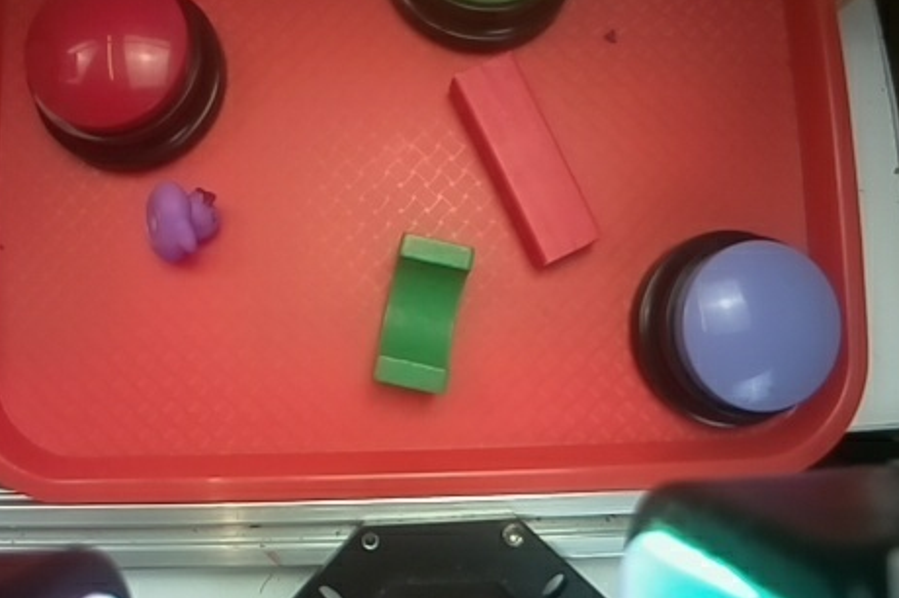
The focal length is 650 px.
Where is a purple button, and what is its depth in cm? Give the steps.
Location: (761, 317)
Endpoints: (751, 410), (768, 241)
Size in pixels = √((768 − 751)² + (410 − 241)²) = 170 px
Real size ≈ 7.0 cm
Depth = focal length × real size ÷ size in pixels = 650 × 7.0 ÷ 170 = 26.8 cm
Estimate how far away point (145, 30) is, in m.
0.253
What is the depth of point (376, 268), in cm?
28.3
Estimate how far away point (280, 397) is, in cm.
28.0
